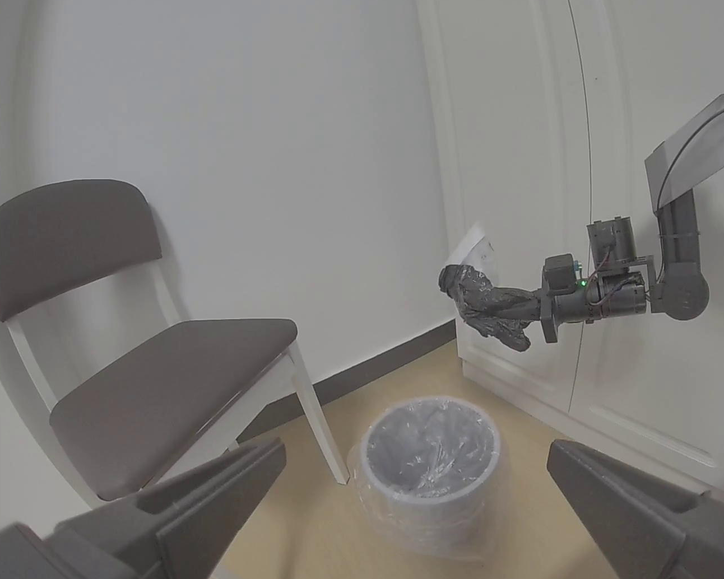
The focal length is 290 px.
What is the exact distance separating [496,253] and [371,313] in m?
0.470

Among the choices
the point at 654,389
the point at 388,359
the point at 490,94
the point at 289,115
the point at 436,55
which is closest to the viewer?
the point at 654,389

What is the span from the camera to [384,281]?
0.962m

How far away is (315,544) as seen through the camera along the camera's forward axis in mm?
487

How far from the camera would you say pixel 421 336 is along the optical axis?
3.527 feet

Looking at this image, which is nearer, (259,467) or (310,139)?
(259,467)

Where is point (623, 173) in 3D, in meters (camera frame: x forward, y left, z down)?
(0.319, -0.395, -0.190)

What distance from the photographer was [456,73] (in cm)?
55.6

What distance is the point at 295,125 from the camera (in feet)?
2.401

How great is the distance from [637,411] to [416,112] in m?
1.036

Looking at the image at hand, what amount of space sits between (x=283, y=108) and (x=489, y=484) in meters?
0.939

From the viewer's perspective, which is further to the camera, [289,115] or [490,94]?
[289,115]

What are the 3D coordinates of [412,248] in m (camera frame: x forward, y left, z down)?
(0.981, -0.168, -0.140)

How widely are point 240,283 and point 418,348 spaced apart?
2.188ft

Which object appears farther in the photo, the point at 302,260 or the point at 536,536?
the point at 302,260

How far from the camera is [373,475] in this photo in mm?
396

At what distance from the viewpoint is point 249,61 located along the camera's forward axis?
25.04 inches

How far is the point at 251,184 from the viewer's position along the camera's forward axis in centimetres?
72.6

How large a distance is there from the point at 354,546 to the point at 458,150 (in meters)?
0.912

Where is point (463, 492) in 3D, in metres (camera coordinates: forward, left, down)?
(0.328, -0.130, 0.281)

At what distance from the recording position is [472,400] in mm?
807

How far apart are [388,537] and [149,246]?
0.746 m

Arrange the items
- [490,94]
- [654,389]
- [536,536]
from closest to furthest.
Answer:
1. [654,389]
2. [536,536]
3. [490,94]
